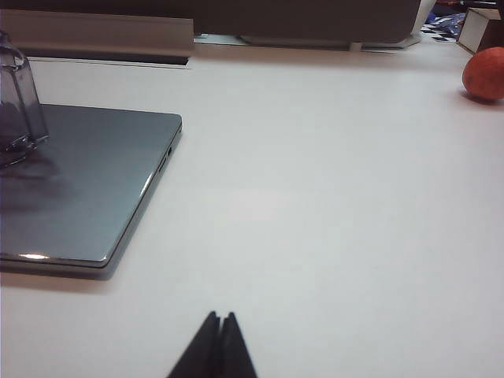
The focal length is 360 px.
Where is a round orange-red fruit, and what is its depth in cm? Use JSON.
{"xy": [484, 73], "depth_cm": 51.8}
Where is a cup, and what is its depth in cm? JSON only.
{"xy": [16, 94], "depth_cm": 27.8}
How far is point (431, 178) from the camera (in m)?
0.377
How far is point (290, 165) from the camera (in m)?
0.383
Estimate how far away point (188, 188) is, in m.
0.343
